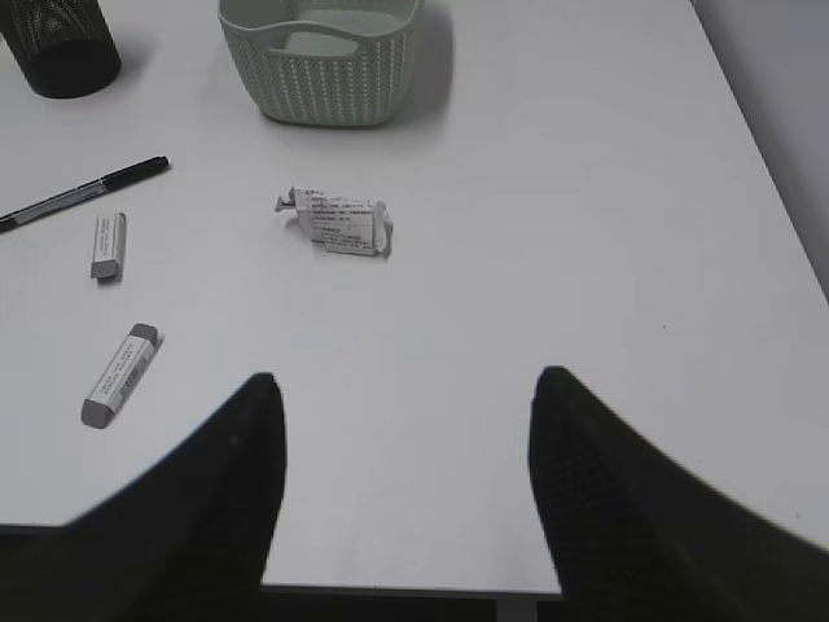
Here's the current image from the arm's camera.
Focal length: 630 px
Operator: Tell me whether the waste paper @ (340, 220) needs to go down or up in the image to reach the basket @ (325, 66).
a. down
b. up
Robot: b
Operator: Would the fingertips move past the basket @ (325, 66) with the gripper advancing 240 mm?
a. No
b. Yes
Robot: a
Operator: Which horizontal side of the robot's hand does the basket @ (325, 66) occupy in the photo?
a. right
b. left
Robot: b
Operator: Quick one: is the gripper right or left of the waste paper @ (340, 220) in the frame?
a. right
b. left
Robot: a
